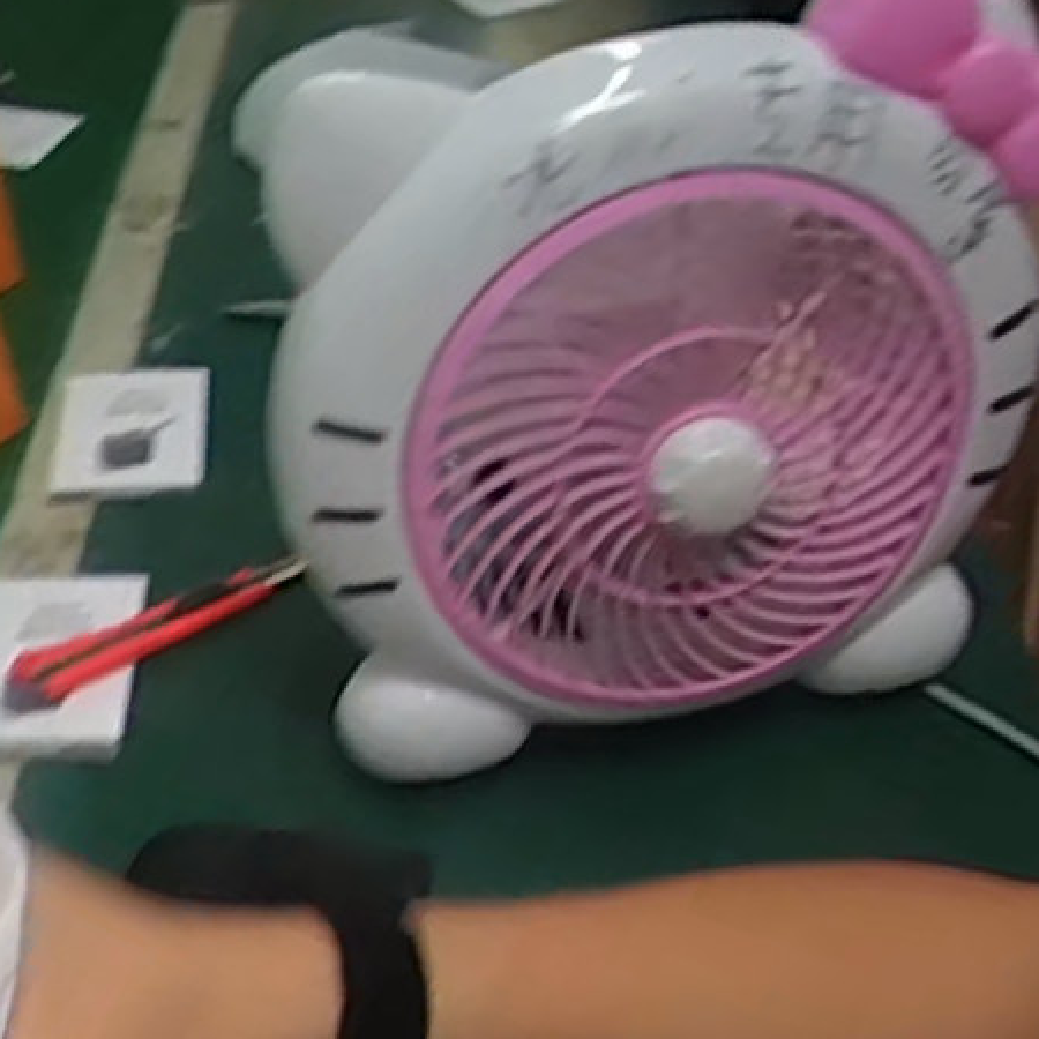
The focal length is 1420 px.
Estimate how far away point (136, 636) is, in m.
0.575
